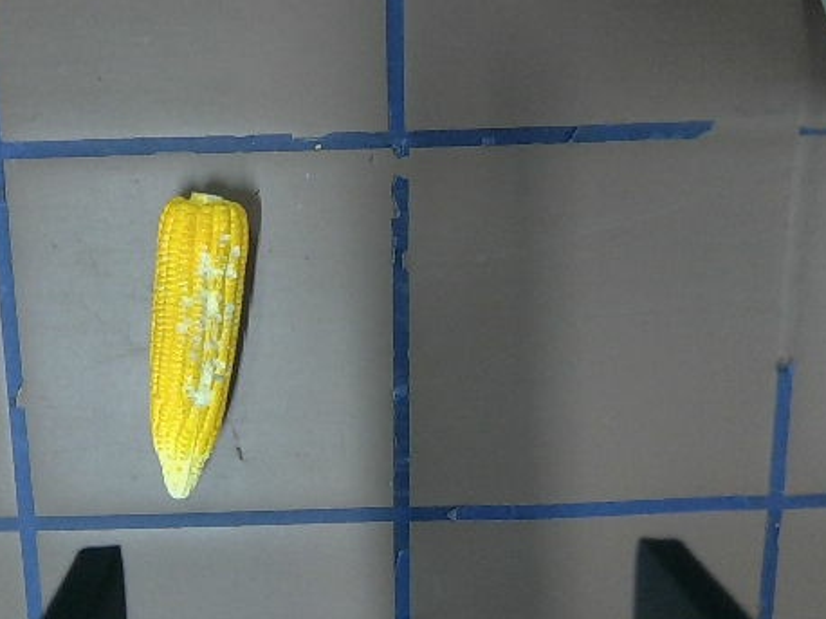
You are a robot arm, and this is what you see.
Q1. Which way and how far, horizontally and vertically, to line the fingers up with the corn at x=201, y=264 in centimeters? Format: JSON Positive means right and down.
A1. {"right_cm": -7.4, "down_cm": -2.2}

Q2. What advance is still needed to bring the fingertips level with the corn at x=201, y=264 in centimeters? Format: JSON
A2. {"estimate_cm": 30.8}

